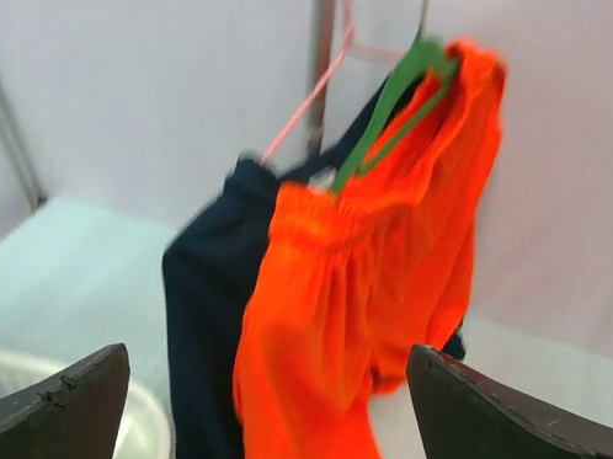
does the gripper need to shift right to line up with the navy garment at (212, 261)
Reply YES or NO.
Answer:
NO
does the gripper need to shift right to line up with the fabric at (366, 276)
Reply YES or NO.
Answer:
YES
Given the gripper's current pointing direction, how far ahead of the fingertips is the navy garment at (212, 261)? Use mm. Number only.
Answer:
188
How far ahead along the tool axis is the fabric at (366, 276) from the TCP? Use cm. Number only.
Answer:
17
